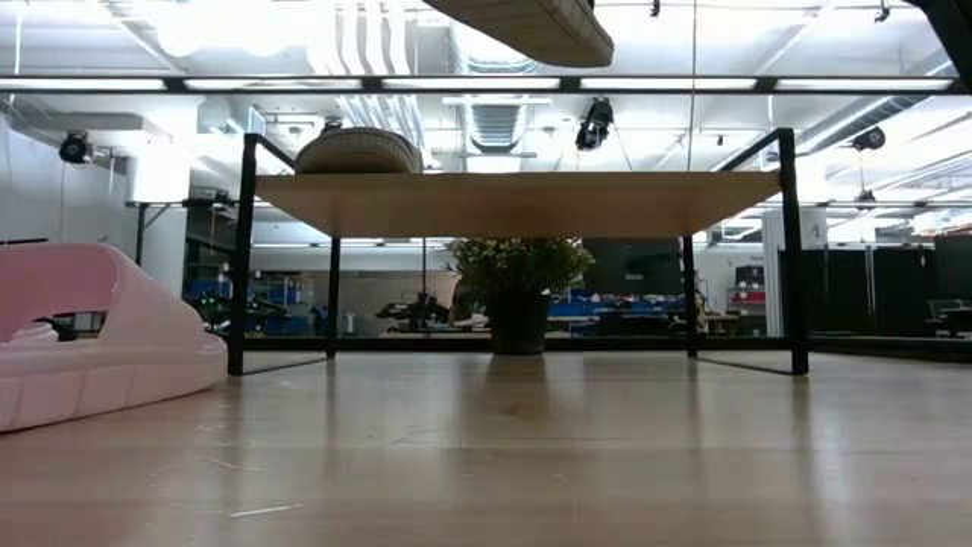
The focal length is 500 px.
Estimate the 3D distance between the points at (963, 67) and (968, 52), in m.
0.01
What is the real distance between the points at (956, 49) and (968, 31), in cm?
2.1
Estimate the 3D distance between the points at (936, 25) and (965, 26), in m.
0.03
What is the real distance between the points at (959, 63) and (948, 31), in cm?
2.8
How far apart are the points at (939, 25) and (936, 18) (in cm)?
0.6
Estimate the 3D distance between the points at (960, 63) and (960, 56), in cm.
0.5
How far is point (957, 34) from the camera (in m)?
0.41
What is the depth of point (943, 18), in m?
0.42
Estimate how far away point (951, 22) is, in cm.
41.2
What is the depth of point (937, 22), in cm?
42.5
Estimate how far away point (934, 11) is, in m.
0.42
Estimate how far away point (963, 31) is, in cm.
40.3
